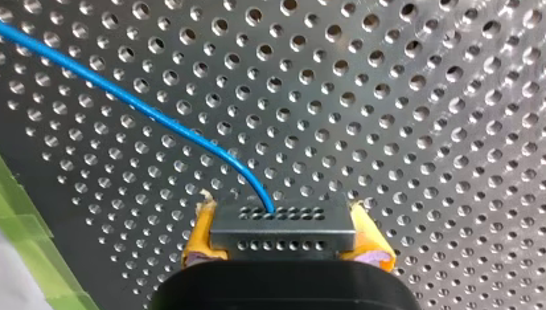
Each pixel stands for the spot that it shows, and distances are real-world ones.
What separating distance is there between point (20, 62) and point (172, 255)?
0.570 ft

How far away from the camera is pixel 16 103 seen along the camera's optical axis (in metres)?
0.267

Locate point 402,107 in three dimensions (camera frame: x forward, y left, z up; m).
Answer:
(0.240, -0.078, 0.028)

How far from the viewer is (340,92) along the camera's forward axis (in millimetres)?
238

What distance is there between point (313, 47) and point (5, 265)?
0.325m

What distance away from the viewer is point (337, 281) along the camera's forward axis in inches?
3.14

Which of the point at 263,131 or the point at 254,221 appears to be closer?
the point at 254,221

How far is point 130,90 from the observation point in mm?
251

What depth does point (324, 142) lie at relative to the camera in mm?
256

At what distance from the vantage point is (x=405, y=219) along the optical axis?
0.284 meters

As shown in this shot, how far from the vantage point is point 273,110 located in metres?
0.248

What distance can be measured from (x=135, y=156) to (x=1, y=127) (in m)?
0.092

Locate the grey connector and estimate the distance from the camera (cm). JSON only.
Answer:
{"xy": [282, 229], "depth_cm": 11.2}

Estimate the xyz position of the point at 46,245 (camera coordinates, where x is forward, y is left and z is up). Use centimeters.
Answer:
(32.8, 18.6, -7.5)

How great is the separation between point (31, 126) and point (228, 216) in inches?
8.51

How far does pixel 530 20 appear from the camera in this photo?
0.688 feet

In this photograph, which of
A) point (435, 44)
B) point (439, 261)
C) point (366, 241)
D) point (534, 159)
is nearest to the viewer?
point (366, 241)

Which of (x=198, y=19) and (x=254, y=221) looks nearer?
(x=254, y=221)

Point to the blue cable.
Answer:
[144,109]
